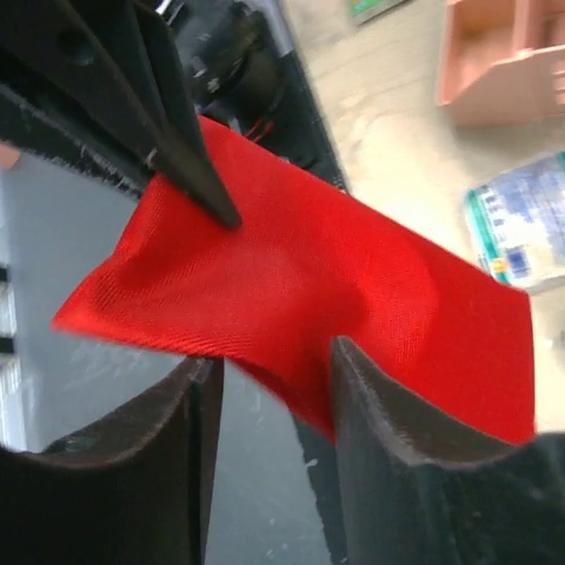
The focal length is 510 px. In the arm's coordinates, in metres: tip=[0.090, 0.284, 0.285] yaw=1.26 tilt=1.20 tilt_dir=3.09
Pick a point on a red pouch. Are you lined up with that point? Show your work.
Red pouch: at (326, 283)
Where the gripper would land if lowered straight down: (275, 342)
Error right in the picture ≈ 0.002 m
Error up in the picture ≈ 0.023 m
Picture right, in the arm's axes = (cos(yaw), sin(yaw)) = (cos(1.26), sin(1.26)) = (0.306, 0.952)
Picture up, in the arm's axes = (-sin(yaw), cos(yaw)) = (-0.952, 0.306)
Move = error right * picture right + error up * picture up = 0.002 * (0.306, 0.952) + 0.023 * (-0.952, 0.306) = (-0.021, 0.009) m
New position = tip + move = (0.090, 0.284) + (-0.021, 0.009) = (0.069, 0.293) m
Length of the move = sqrt((-0.021)^2 + 0.009^2) = 0.023 m
Lined up (within 0.02 m)? 0.023 >= 0.02, so no
